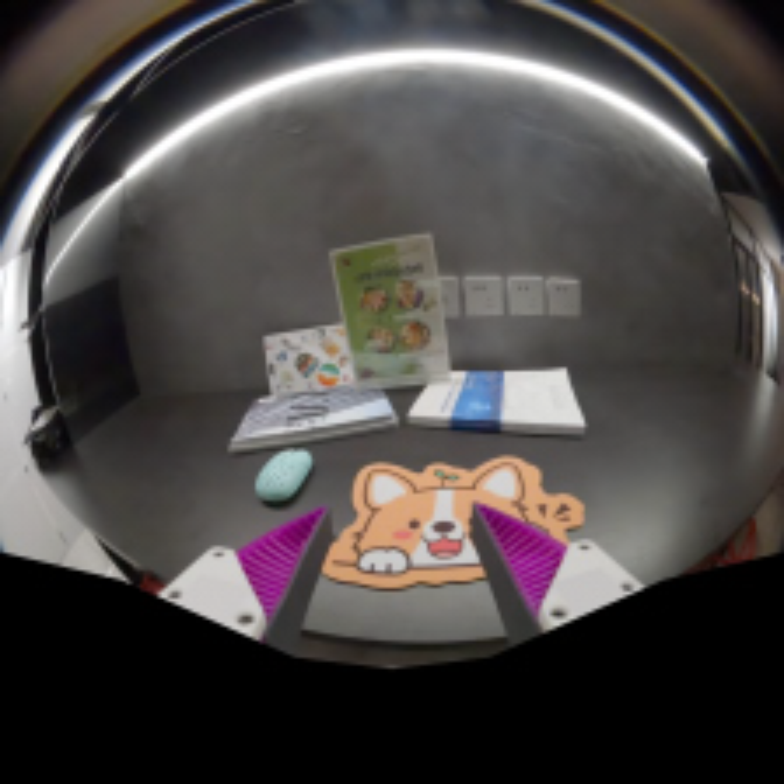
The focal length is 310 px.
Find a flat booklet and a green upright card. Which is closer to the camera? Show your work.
Flat booklet: at (309, 421), depth ~ 53.8 cm
Green upright card: at (390, 313), depth ~ 61.6 cm
Depths: 53.8 < 61.6
Closer to the camera: flat booklet
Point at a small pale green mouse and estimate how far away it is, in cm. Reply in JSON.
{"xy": [285, 474], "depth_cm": 36.8}
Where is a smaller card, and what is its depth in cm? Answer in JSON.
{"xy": [309, 358], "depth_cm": 70.4}
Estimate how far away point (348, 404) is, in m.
0.60
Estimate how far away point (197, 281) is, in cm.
70.6
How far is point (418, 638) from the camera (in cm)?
17.7
